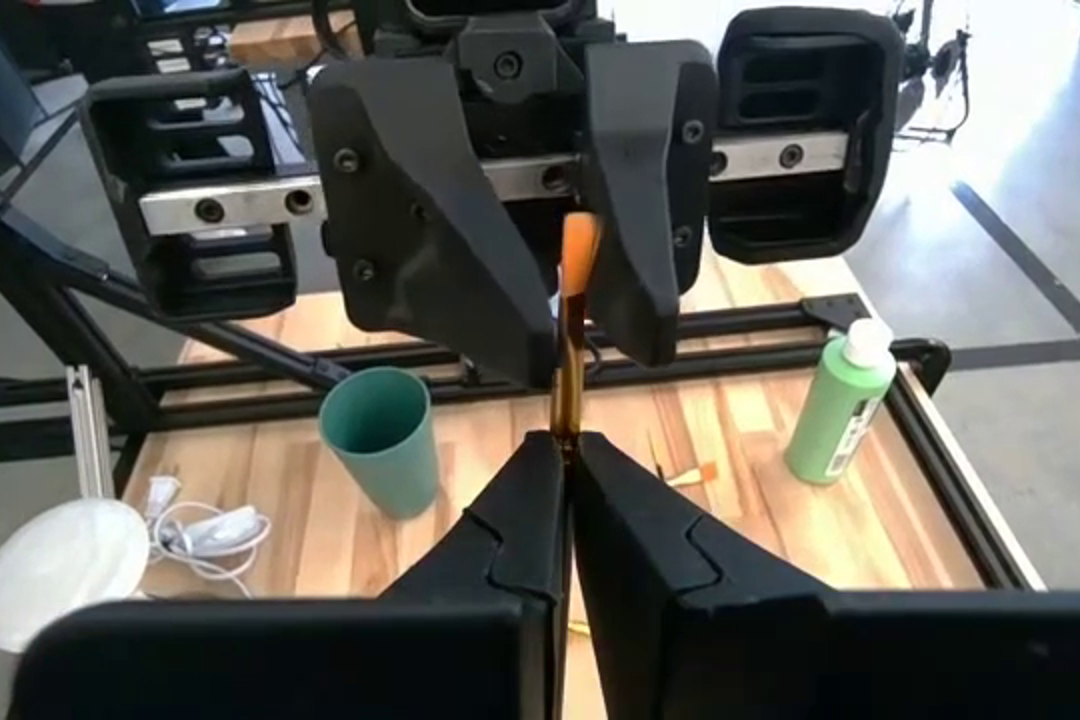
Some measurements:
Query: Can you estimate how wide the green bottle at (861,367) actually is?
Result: 4.9 centimetres
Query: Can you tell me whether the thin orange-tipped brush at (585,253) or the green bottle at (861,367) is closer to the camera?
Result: the thin orange-tipped brush
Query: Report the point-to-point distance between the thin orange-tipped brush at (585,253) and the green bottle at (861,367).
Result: 42.5 centimetres
